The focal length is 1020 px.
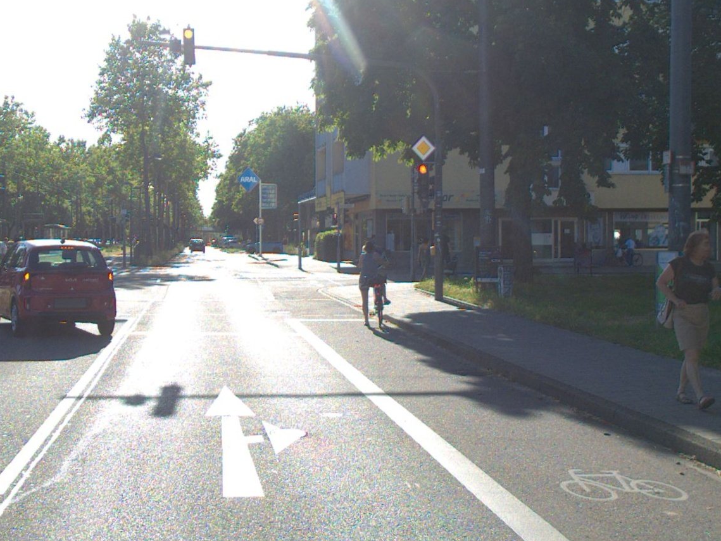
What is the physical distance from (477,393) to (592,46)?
54.0ft

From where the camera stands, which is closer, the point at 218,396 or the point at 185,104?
the point at 218,396

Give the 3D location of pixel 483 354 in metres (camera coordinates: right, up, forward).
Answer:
(1.64, -1.06, 13.82)

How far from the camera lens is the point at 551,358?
1297 centimetres

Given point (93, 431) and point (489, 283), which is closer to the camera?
point (93, 431)

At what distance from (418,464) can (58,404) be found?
12.7 ft

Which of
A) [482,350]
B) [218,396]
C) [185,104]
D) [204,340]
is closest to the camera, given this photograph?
[218,396]

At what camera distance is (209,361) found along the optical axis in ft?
43.7

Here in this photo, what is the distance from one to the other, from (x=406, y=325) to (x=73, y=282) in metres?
6.16

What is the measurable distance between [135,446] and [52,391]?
3.04 m

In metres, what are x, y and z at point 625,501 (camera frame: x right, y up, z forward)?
(1.61, -1.34, 6.37)

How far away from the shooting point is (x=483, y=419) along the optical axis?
30.7 ft

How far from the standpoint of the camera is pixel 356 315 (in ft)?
69.4

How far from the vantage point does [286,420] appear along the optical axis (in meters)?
9.02

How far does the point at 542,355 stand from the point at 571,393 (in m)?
2.76

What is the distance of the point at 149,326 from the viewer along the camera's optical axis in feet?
58.9

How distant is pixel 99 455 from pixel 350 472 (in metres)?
1.84

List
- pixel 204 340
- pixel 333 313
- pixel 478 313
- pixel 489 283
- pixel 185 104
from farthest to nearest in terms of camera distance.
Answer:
pixel 185 104 → pixel 489 283 → pixel 333 313 → pixel 478 313 → pixel 204 340

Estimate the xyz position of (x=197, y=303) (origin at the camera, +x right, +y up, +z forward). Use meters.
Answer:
(-3.90, -0.75, 24.26)

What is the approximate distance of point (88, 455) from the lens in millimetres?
7367

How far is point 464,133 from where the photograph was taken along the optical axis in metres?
33.3

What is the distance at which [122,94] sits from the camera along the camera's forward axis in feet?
204

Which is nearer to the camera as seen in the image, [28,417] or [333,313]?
[28,417]
